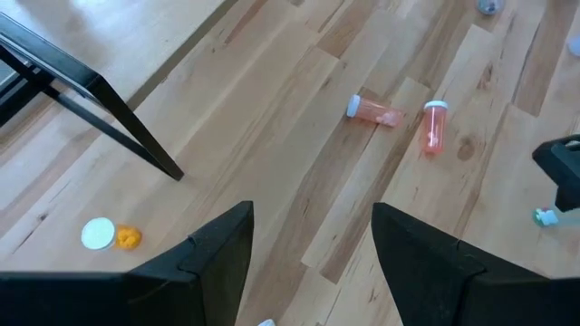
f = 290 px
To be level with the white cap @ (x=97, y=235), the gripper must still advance 11.0 cm.
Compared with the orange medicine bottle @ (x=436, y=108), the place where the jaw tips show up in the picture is lower.
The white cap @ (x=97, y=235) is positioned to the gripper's left.
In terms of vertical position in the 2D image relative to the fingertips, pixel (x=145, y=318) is further down.
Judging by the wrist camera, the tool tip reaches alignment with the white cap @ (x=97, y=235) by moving down.
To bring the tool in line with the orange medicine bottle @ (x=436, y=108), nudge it right.
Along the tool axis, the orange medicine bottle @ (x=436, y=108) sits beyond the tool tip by 26.2 cm.
